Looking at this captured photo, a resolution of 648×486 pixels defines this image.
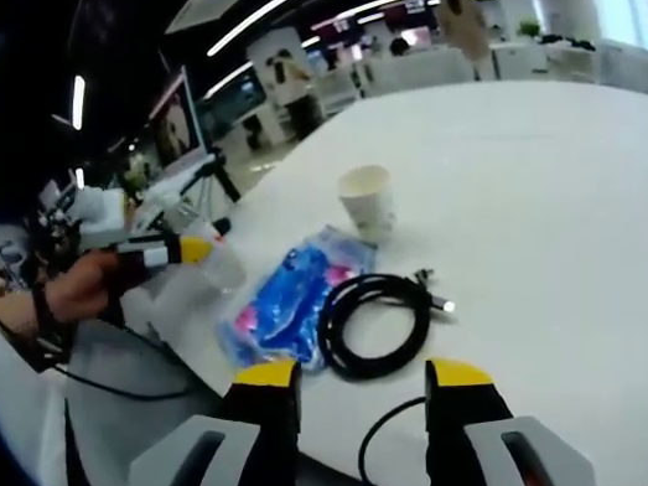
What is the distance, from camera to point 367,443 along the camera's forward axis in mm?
158

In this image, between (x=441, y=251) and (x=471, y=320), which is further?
(x=441, y=251)

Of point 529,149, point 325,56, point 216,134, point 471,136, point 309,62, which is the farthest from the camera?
point 216,134

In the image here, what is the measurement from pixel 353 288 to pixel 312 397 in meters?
0.118

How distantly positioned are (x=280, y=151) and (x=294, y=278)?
3642 millimetres

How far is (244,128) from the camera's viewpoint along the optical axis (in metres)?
4.000

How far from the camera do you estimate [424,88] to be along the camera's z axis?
907 millimetres

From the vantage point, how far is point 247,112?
3.980 meters

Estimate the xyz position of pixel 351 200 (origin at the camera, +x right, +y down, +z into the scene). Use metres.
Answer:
(0.029, -0.046, 0.279)

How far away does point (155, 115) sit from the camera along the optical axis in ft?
2.046

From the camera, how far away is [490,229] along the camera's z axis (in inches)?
10.14

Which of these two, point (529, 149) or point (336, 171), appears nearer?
point (529, 149)

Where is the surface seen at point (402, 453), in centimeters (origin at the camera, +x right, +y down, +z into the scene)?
(5.2, 15.6, 14.2)

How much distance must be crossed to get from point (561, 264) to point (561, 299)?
0.142 feet

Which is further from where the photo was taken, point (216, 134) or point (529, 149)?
point (216, 134)

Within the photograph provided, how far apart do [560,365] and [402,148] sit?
19.12 inches

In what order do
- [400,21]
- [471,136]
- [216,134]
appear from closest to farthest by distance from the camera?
1. [471,136]
2. [400,21]
3. [216,134]

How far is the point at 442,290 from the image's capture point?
0.767ft

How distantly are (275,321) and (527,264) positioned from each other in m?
0.263

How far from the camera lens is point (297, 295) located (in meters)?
0.269

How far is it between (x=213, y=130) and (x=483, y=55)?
435.0cm

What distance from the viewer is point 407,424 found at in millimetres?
158

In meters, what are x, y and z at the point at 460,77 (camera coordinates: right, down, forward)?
(0.563, -0.724, 0.857)
